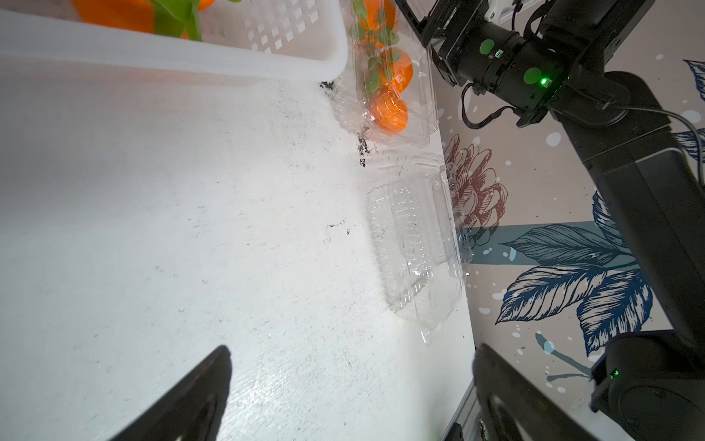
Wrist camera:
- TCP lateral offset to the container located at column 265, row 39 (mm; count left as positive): 79
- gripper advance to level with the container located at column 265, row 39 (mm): 211
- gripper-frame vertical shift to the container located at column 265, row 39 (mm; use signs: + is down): -121
